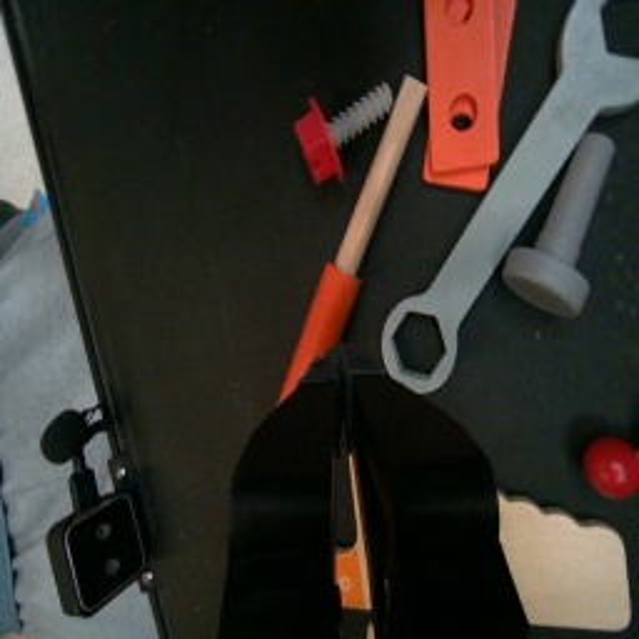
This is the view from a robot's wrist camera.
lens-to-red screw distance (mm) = 192
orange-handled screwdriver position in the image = 333,305
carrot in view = NO.
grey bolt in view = YES.
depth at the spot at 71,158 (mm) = 281
